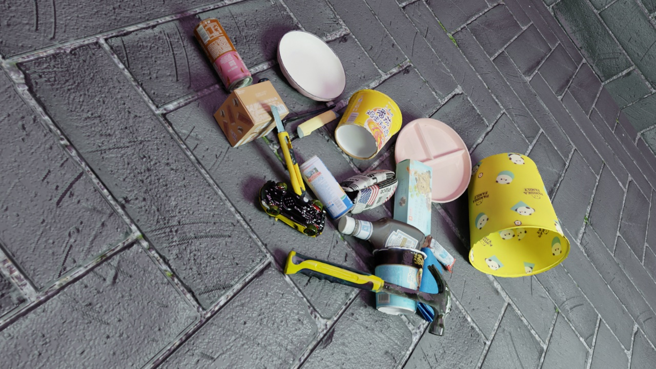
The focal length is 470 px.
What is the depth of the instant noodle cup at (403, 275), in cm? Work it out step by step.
Opposite edges: (398, 246), (398, 315)
Physical size across the view ~ 13.9 cm
Apparent size = 315 - 246 = 69 px
Distance from the camera = focal length * physical size / apparent size = 470 * 13.9 / 69 = 94.7 cm
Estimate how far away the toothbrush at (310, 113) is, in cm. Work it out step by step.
Opposite edges: (282, 122), (335, 103)
Physical size across the view ~ 12.6 cm
Apparent size = sqrt((335 - 282)**2 + (122 - 103)**2) = 56 px
Distance from the camera = focal length * physical size / apparent size = 470 * 12.6 / 56 = 105.8 cm
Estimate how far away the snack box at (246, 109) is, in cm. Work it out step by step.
Opposite edges: (221, 129), (279, 95)
Physical size across the view ~ 13.1 cm
Apparent size = sqrt((279 - 221)**2 + (129 - 95)**2) = 67 px
Distance from the camera = focal length * physical size / apparent size = 470 * 13.1 / 67 = 91.9 cm
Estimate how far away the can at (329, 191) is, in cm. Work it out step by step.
Opposite edges: (306, 160), (344, 214)
Physical size across the view ~ 13.7 cm
Apparent size = sqrt((344 - 306)**2 + (214 - 160)**2) = 66 px
Distance from the camera = focal length * physical size / apparent size = 470 * 13.7 / 66 = 97.6 cm
